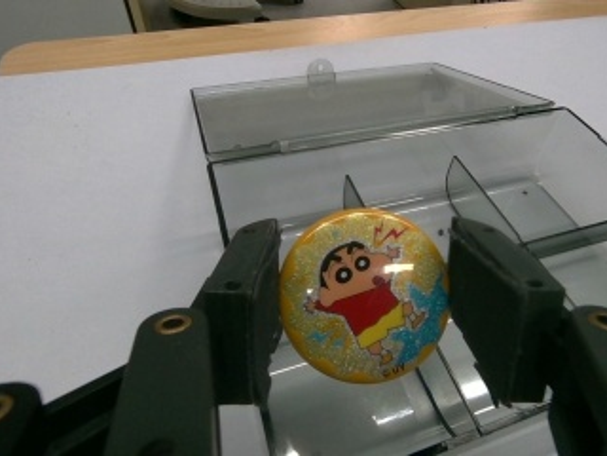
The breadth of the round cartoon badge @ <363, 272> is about 3.7 centimeters.
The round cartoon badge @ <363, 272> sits 9.0 centimeters from the camera.
